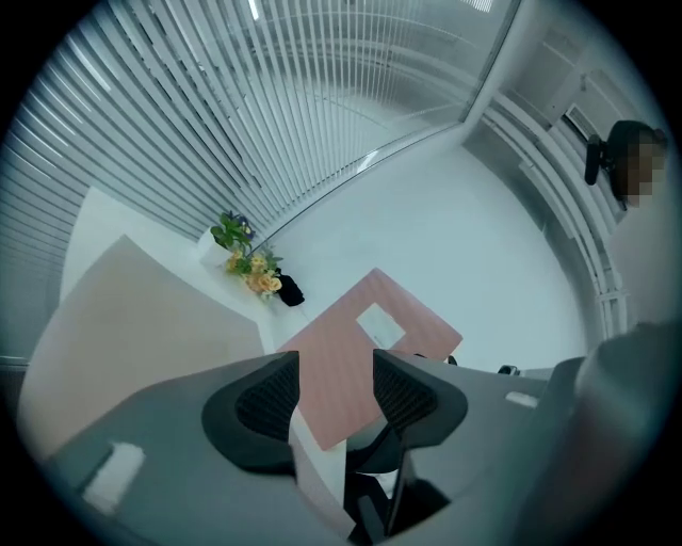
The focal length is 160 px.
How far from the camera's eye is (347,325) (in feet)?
1.055

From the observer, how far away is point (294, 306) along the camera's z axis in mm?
762

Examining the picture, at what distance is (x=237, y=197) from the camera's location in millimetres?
372

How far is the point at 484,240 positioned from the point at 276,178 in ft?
3.942

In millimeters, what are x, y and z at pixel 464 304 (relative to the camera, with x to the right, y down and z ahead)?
(684, 192, 768)

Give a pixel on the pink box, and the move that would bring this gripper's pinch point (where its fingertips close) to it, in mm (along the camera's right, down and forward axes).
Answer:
(368, 341), offset (41, 82, 177)

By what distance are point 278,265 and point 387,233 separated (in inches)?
23.79

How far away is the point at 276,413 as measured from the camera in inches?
2.88

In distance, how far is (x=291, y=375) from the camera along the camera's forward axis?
0.317 ft

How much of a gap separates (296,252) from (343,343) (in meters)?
0.597

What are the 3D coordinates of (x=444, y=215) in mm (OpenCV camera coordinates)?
(646, -342, 885)

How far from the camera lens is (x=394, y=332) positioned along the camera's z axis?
11.01 inches

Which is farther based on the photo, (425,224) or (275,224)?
(425,224)

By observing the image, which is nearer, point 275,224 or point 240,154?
point 240,154

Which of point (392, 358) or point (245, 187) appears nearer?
point (392, 358)

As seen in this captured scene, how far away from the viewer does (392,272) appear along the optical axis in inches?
32.42

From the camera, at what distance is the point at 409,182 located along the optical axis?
0.944 meters

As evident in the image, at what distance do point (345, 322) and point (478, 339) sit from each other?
36.13 inches
